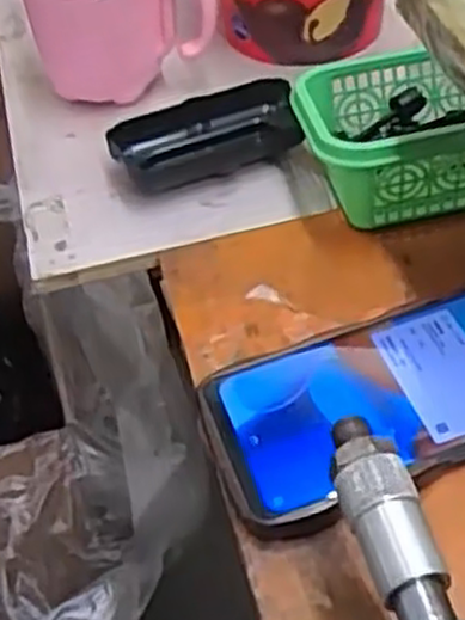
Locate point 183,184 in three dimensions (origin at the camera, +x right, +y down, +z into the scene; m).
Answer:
(-0.027, -0.069, 0.506)

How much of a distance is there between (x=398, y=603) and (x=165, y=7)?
39.3 centimetres

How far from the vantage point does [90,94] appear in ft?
1.853

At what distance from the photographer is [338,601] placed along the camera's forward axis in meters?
0.338

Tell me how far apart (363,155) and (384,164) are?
1.2 cm

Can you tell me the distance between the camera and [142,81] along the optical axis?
565 mm

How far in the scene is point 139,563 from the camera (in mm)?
694

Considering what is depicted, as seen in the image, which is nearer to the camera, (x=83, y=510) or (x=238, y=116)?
(x=238, y=116)

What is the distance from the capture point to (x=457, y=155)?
433 millimetres

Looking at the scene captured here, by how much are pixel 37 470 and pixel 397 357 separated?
40.2 centimetres

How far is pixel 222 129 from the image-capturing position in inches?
20.89

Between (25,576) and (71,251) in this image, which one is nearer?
(71,251)

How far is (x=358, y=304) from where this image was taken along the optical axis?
437mm

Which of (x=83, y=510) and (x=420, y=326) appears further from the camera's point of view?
(x=83, y=510)

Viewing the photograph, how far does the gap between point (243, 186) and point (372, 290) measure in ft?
0.349

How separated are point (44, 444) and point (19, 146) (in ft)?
0.873

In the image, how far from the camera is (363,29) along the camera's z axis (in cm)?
56.7

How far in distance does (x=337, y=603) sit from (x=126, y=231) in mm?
230

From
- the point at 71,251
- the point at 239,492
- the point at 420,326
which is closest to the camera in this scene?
the point at 239,492

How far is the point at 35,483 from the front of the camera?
28.18 inches

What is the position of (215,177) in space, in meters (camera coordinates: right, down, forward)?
(-0.009, -0.073, 0.506)

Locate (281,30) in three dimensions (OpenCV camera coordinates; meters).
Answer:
(0.031, -0.175, 0.566)

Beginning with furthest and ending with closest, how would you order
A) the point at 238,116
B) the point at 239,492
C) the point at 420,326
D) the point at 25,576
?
the point at 25,576
the point at 238,116
the point at 420,326
the point at 239,492
